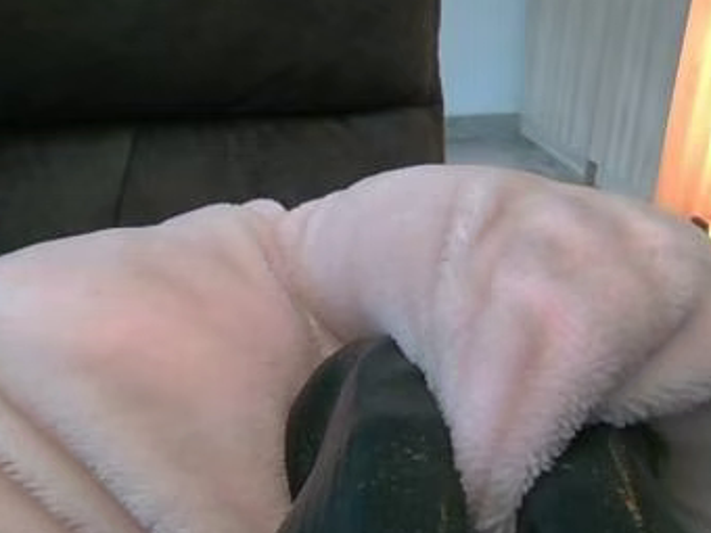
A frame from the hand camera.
The spot at <538, 182> is at a depth of 4in.
The spot at <546, 416> has a depth from the camera of 3in.
In this image, the depth of the spot at <659, 316> is roughly 3in.
Measured from the camera, the closer of the spot at <42, 471> and the spot at <465, 506> is the spot at <465, 506>.
The distance from the camera to the spot at <5, 494> is 3in.
